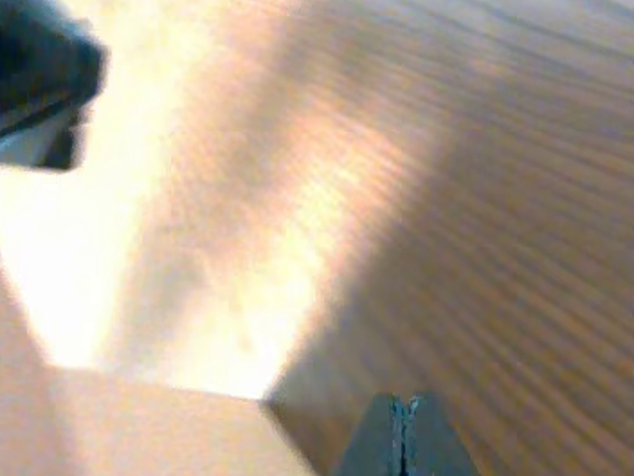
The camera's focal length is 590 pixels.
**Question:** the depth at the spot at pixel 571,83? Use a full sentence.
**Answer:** The spot at pixel 571,83 lies at roughly 20.5 centimeters from the camera.

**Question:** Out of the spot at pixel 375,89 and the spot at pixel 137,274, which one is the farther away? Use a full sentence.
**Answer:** Comparing the spot at pixel 137,274 and the spot at pixel 375,89, the more distant object is the spot at pixel 137,274.

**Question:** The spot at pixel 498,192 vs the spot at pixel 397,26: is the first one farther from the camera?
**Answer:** no

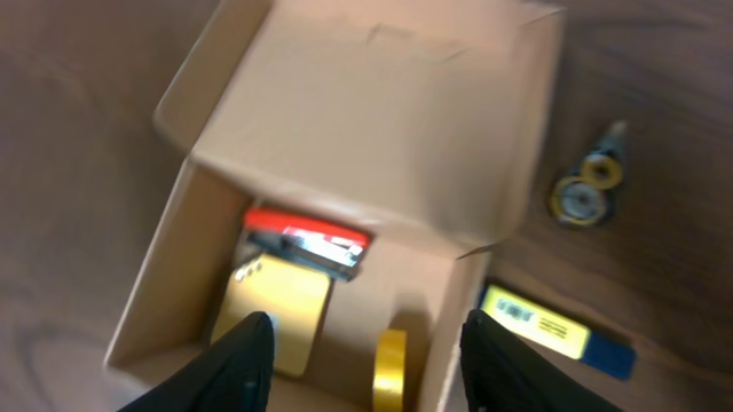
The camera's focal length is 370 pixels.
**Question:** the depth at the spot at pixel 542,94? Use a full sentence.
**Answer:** The spot at pixel 542,94 lies at roughly 19.6 centimeters from the camera.

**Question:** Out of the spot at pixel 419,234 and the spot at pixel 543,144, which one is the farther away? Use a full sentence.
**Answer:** Comparing the spot at pixel 543,144 and the spot at pixel 419,234, the more distant object is the spot at pixel 543,144.

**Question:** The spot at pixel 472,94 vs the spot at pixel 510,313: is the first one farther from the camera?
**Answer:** no

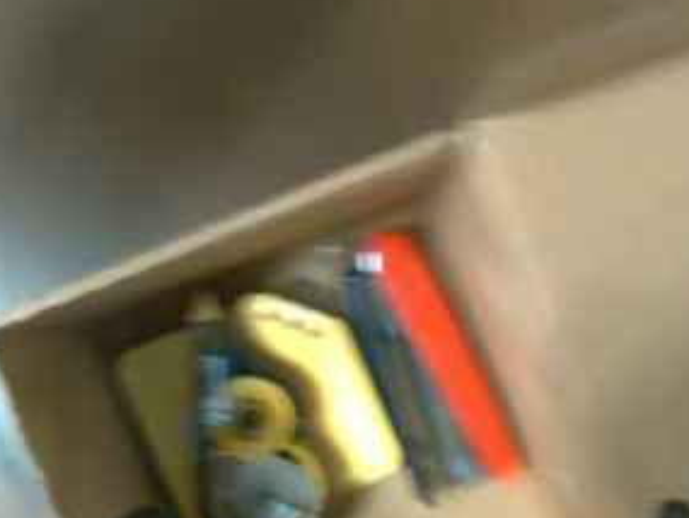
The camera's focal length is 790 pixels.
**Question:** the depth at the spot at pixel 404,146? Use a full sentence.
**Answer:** The spot at pixel 404,146 lies at roughly 30.9 centimeters from the camera.

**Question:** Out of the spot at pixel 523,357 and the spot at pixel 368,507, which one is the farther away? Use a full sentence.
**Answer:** Comparing the spot at pixel 368,507 and the spot at pixel 523,357, the more distant object is the spot at pixel 368,507.

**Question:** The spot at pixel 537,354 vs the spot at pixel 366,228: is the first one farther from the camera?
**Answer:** no

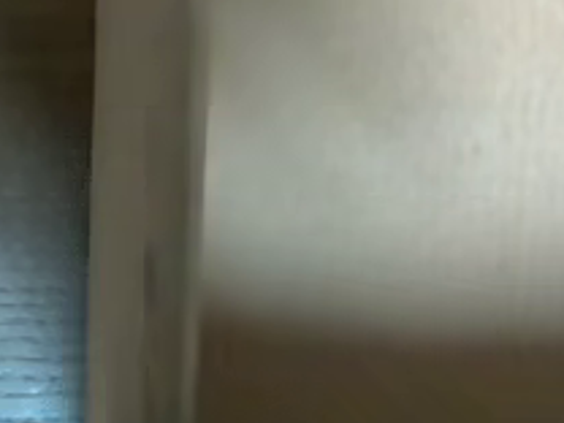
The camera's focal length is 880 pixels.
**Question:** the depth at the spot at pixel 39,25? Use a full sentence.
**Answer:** The spot at pixel 39,25 lies at roughly 16.0 centimeters from the camera.

